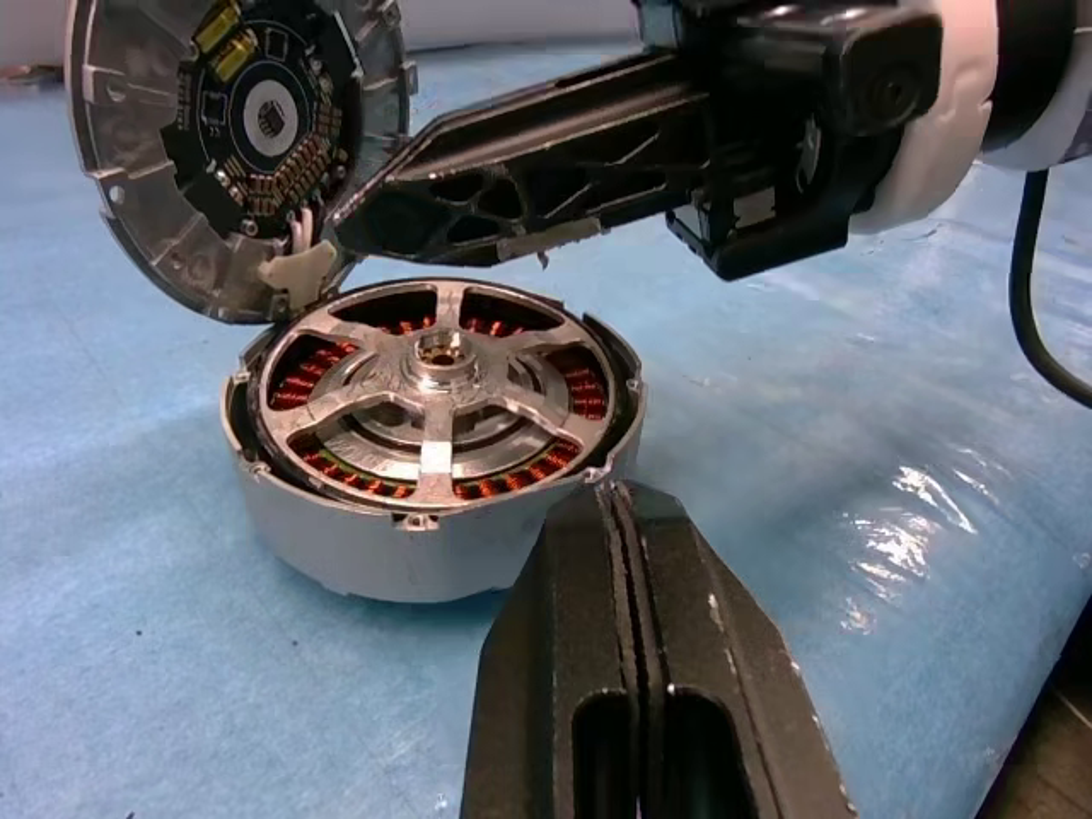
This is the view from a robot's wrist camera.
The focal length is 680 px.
A curtain is lowered over the photo from its top edge. Which of the lid or the spoked rotor gets covered first? Format: JSON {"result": "the lid"}
Does dragging the lid rightward take it away from the middle of the image? Format: JSON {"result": "no"}
If this photo were mirrored left to right, would the lid end up on the left half? Format: JSON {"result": "no"}
